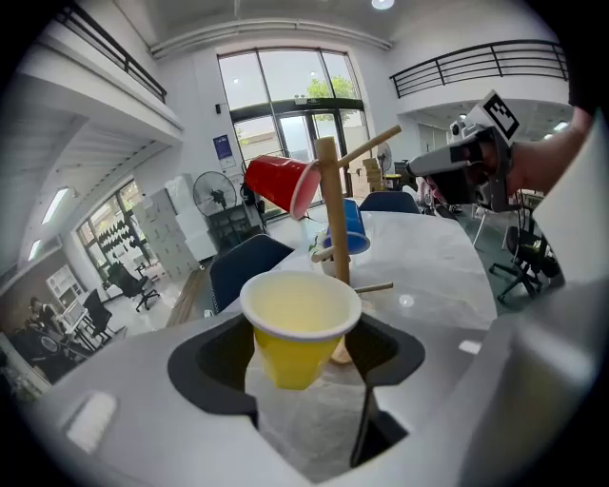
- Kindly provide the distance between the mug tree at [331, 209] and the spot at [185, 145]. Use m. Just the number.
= 3.53
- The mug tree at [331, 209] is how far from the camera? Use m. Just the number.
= 0.16
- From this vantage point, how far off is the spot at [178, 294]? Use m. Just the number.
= 2.05
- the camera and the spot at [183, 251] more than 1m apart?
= yes
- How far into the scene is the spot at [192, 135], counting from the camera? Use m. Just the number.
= 2.06
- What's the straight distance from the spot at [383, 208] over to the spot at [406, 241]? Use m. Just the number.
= 0.39
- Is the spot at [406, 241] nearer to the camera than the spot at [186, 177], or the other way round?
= spot at [406, 241]
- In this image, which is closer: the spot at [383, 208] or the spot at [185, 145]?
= spot at [383, 208]
